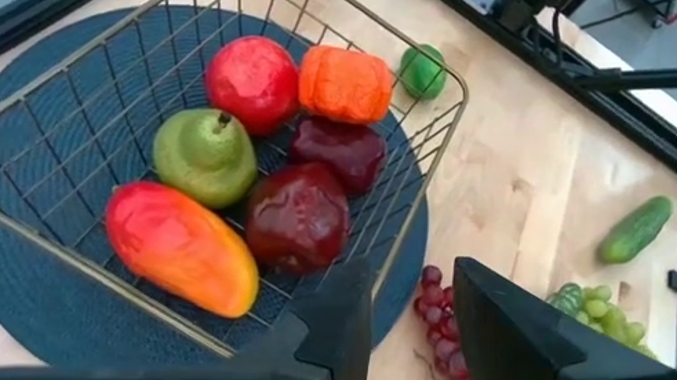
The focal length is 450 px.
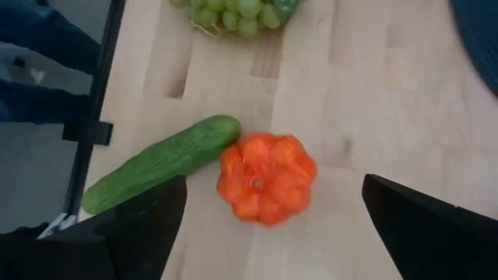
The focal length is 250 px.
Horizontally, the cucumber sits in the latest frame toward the left.
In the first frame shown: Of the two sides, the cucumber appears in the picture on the right.
